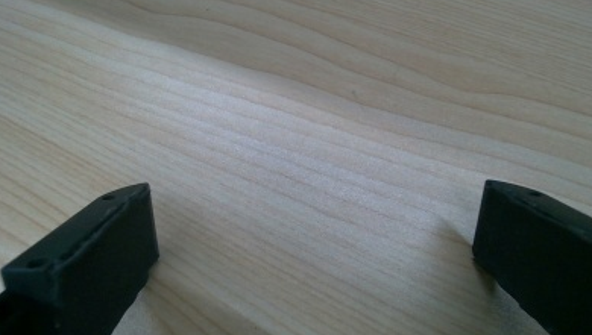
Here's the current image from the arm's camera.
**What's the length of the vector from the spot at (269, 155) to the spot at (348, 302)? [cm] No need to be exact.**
5 cm

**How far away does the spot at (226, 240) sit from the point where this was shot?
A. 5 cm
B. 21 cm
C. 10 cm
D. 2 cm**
C

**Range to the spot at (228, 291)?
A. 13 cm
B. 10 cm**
B

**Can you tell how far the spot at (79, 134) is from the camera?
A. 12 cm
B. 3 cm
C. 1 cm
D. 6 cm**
A

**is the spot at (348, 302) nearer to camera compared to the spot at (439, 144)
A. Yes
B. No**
A

